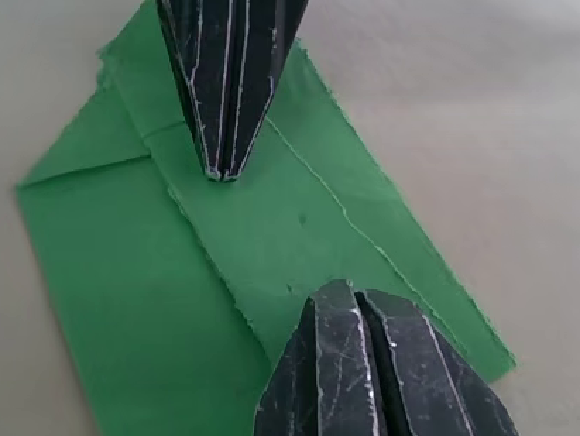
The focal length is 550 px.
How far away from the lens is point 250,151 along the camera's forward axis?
11.5 centimetres

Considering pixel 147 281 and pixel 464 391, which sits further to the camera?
pixel 147 281

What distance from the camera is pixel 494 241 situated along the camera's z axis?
114mm

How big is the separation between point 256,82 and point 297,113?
1.9 centimetres

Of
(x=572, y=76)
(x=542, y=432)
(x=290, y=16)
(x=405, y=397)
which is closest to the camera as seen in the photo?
(x=405, y=397)

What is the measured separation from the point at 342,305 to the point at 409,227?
0.034 meters

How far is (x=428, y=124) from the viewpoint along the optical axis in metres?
0.131

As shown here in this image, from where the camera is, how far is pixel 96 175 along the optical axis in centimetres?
11.3

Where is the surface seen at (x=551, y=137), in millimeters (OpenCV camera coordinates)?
(64, -20, 133)

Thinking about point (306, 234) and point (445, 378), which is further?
point (306, 234)

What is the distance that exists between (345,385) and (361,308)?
0.027 meters

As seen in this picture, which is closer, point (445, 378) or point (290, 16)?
point (445, 378)

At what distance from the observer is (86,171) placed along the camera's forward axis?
113mm

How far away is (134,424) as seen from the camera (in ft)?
0.290

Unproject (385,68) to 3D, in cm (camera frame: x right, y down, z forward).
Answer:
(2.4, -3.7, 13.9)

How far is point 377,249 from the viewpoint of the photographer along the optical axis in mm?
111

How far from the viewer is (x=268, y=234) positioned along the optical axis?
0.110 metres

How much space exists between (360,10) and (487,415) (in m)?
0.117

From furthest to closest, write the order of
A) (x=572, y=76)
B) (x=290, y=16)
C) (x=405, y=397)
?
(x=572, y=76) > (x=290, y=16) > (x=405, y=397)

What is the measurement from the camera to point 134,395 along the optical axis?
92 mm

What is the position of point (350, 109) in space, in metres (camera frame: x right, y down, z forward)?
(0.014, -0.025, 0.130)
